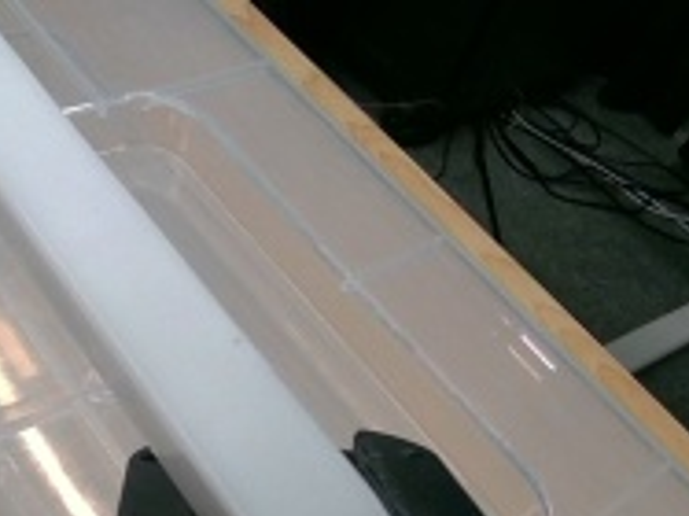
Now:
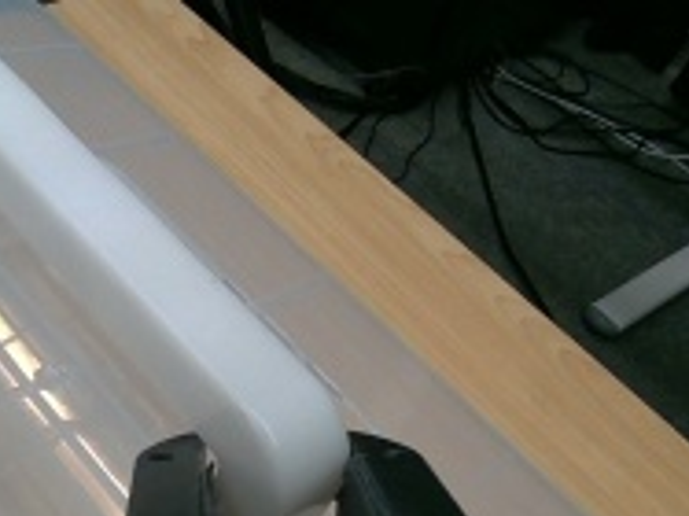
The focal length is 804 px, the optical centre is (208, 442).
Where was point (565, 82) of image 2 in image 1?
[578, 135]
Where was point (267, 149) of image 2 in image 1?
[306, 132]
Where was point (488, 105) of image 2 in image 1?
[501, 148]
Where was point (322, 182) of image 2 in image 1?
[361, 171]
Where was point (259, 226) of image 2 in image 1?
[295, 207]
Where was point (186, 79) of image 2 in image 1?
[227, 54]
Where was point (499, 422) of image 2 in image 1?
[534, 430]
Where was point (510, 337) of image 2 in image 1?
[547, 346]
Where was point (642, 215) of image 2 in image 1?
[645, 271]
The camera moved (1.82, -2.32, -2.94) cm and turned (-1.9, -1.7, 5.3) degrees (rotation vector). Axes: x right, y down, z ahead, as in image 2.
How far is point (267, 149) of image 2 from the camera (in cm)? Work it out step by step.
Match in image 1: (306, 132)
Lens distortion: small
Corrected for the turn = (306, 132) rotated by (1.9, 1.7, -5.3) degrees = (301, 91)
Shift in y = 91 − 149 = -58 px
Pixels from centre = 91 − 442 = -351 px
Depth = (focal length × move down − pixels from centre × move ahead) ÷ shift = (804 × (-2.32) − (-351) × (-2.94)) ÷ (-58) = (-1865.28 − 1031.94) ÷ (-58) = -2897.22 ÷ (-58) = 50.0 cm
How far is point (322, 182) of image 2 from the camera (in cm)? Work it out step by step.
Match in image 1: (361, 171)
Lens distortion: small
Corrected for the turn = (361, 171) rotated by (1.9, 1.7, -5.3) degrees = (360, 125)
Shift in y = 125 − 182 = -57 px
Pixels from centre = 125 − 442 = -317 px
Depth = (focal length × move down − pixels from centre × move ahead) ÷ shift = (804 × (-2.32) − (-317) × (-2.94)) ÷ (-57) = (-1865.28 − 931.98) ÷ (-57) = -2797.26 ÷ (-57) = 49.1 cm
